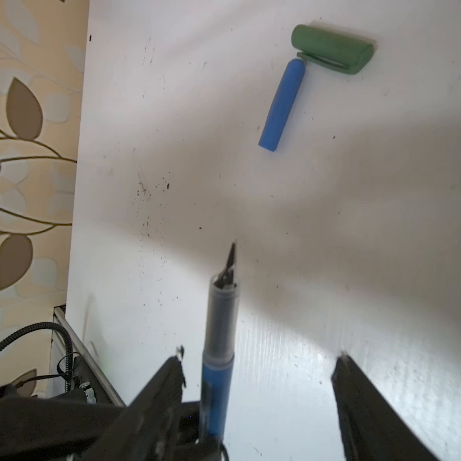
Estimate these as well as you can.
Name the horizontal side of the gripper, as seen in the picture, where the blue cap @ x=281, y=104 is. right
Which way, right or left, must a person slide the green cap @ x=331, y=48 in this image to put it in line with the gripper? left
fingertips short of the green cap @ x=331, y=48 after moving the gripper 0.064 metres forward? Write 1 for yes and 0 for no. 1
